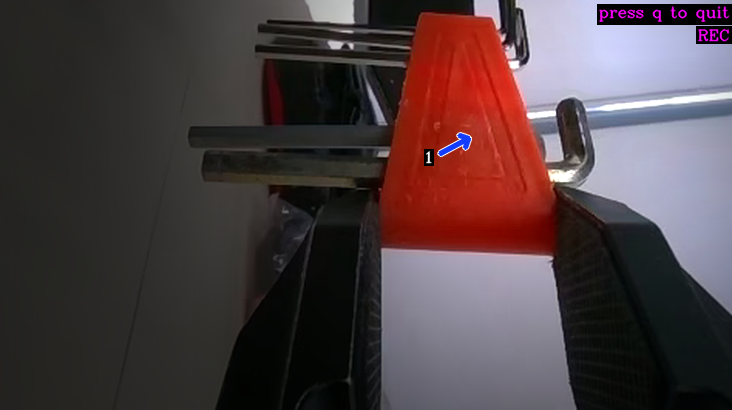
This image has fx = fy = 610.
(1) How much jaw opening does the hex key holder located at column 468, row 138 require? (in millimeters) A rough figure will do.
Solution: 24
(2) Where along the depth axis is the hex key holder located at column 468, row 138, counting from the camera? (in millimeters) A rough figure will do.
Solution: 102
